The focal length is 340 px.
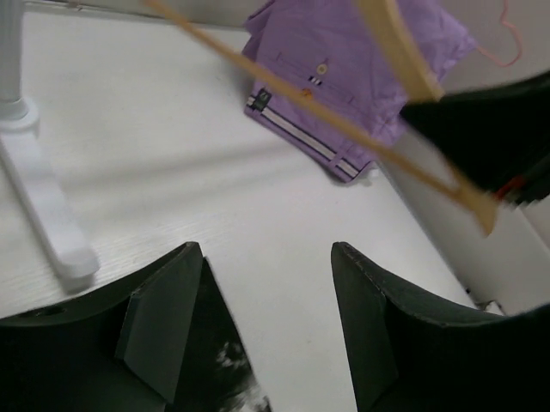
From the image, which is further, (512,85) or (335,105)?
(335,105)

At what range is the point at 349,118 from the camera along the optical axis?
1.800 feet

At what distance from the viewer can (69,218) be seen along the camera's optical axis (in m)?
0.311

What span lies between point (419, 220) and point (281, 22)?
449 millimetres

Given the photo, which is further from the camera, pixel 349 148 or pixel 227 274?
pixel 349 148

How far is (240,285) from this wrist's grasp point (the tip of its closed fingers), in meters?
0.258

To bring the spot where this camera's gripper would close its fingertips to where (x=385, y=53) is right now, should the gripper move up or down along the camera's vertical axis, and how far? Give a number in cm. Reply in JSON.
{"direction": "up", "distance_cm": 12.8}

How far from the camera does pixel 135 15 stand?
1.730 ft

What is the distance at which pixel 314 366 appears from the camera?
39.3 cm

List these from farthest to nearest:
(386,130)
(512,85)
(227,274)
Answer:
1. (386,130)
2. (227,274)
3. (512,85)

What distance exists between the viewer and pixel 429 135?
234mm

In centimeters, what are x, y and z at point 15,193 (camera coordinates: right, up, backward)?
(-24.9, 1.6, -31.6)

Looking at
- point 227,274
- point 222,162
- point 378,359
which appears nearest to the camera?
point 378,359

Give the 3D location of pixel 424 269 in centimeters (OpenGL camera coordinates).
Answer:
(26.5, -10.5, -60.2)

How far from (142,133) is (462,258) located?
0.632 m

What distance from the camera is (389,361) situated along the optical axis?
7.3 centimetres

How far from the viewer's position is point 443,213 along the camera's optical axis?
2.217ft

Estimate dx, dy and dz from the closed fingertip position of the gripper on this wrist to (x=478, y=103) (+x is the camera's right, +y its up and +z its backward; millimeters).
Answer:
(133, 84, -61)

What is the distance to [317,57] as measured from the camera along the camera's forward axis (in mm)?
505

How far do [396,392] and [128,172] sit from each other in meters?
0.383

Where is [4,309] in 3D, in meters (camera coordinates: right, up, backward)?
(-0.223, -0.081, -0.272)

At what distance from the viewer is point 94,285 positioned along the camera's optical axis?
314 millimetres

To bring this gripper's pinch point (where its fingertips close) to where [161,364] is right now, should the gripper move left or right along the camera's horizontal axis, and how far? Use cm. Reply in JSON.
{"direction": "left", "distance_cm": 2.9}

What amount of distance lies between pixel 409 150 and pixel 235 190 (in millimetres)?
414

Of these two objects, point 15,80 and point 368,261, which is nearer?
point 368,261

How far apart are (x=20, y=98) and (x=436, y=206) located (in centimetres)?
68.3

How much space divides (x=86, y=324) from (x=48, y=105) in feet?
1.347
